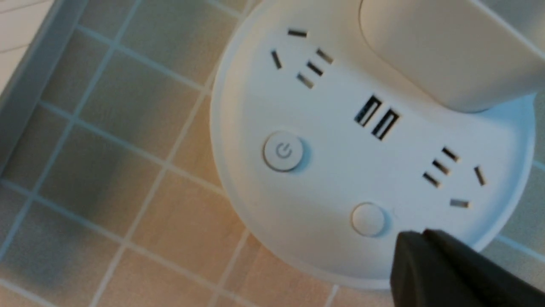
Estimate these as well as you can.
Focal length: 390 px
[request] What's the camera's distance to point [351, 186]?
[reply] 15.1 cm from the camera.
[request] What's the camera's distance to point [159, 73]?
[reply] 18.2 cm from the camera.
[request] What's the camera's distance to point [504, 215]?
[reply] 15.6 cm from the camera.
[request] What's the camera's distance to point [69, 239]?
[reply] 17.4 cm from the camera.
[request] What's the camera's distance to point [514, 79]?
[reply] 11.5 cm from the camera.
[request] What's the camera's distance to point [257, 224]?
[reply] 15.2 cm from the camera.
